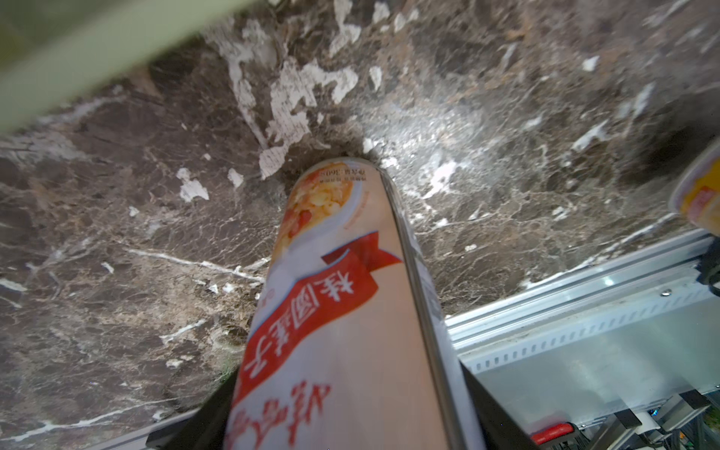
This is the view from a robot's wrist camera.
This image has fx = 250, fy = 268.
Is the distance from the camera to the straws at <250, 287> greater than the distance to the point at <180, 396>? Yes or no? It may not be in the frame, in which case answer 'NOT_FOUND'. NOT_FOUND
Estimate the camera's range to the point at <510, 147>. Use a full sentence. The point at <510, 147> lies at roughly 14.7 centimeters from the camera.
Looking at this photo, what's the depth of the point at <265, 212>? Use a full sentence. Relative to the camera, the point at <265, 212> sits at a depth of 14.9 centimeters.
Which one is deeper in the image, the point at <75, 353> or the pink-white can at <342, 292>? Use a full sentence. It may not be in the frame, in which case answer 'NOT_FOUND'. Between the pink-white can at <342, 292> and the point at <75, 353>, the one lying at greater depth is the point at <75, 353>.
